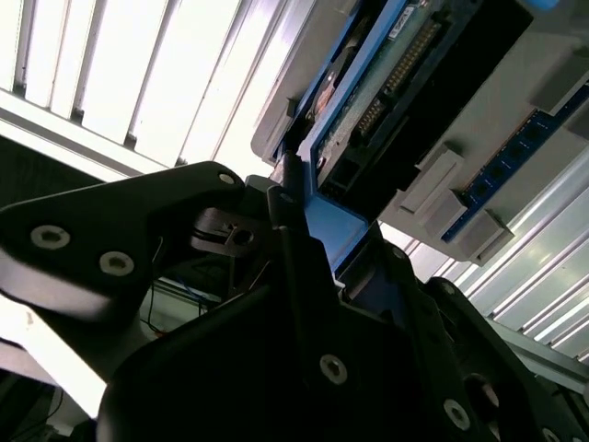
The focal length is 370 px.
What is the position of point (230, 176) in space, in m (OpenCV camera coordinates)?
(-0.020, -0.013, 0.116)

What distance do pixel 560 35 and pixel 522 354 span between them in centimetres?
30.9

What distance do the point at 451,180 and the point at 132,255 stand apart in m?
0.246

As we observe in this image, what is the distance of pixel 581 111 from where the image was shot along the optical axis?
0.237 m

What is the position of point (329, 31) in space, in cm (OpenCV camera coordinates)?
(2.2, -11.3, 22.0)

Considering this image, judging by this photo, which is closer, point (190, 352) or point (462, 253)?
point (190, 352)

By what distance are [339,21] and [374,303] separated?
0.177 metres

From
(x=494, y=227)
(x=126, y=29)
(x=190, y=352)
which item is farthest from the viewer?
(x=494, y=227)

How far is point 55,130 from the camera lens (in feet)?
0.877

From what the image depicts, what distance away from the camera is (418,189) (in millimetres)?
264

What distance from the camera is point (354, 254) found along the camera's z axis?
0.137 metres

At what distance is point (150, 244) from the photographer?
84mm

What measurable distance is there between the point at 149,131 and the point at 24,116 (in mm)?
91

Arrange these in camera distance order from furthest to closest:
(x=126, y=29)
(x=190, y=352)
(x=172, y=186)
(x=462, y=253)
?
(x=462, y=253) > (x=126, y=29) > (x=172, y=186) > (x=190, y=352)

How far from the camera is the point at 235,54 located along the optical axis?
236mm

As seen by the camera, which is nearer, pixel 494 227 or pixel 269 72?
pixel 269 72

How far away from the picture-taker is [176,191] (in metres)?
0.097

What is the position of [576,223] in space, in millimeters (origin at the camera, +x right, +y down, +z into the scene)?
(229, 4, 291)

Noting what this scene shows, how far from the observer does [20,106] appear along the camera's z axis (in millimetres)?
258

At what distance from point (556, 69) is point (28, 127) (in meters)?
0.365

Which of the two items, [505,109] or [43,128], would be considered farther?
[43,128]

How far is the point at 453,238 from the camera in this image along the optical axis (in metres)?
0.262

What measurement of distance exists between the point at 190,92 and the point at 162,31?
0.040 m
